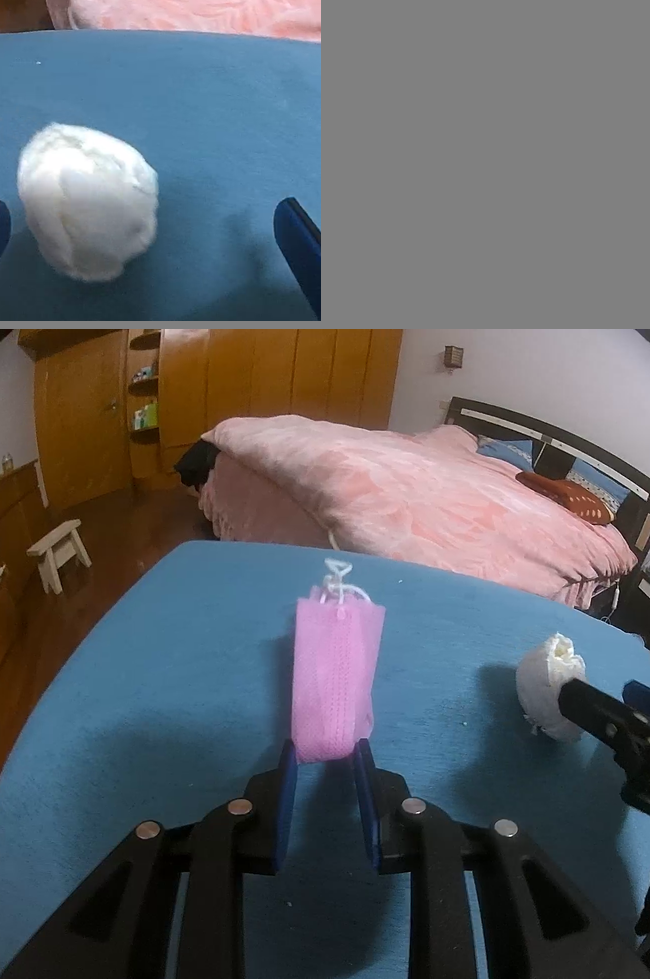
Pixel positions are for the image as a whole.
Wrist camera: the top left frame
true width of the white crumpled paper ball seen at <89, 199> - 0.054 m
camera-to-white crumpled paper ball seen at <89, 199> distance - 0.114 m
